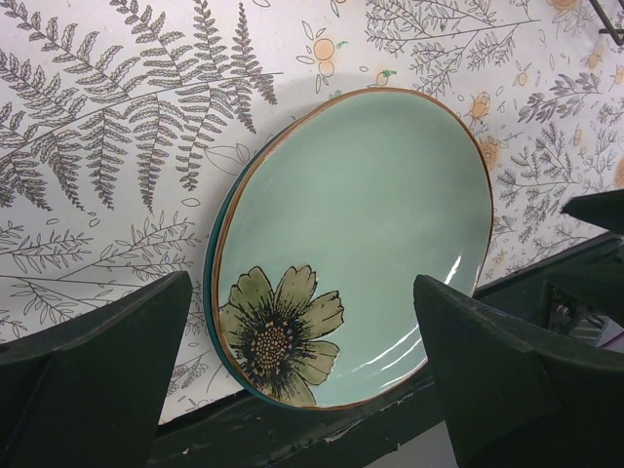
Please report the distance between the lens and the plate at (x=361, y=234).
Measured from the camera, the plate at (x=361, y=234) is 236 millimeters away.
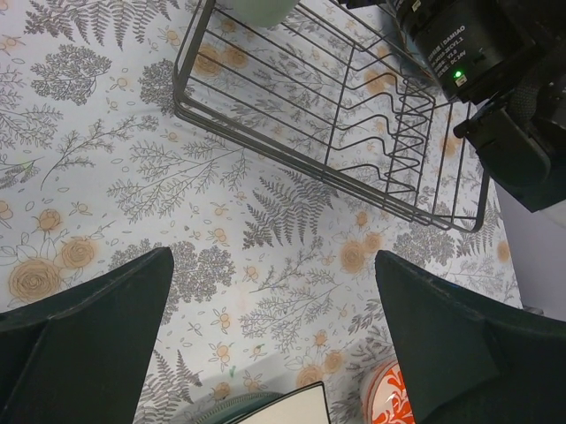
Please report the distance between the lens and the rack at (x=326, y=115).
Measured from the camera, the rack at (x=326, y=115) is 476 millimeters away.
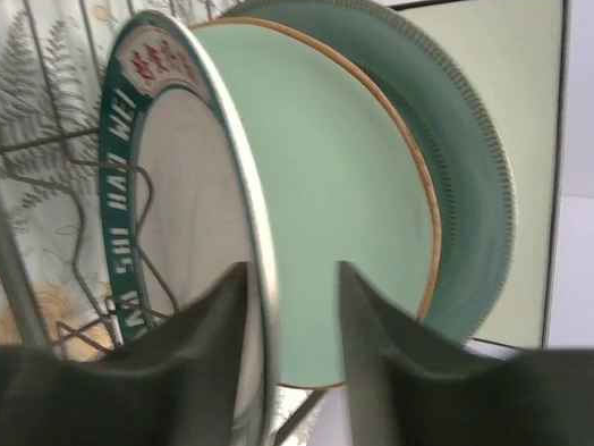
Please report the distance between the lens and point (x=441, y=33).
Measured from the camera, point (x=441, y=33) is 246 millimeters away.
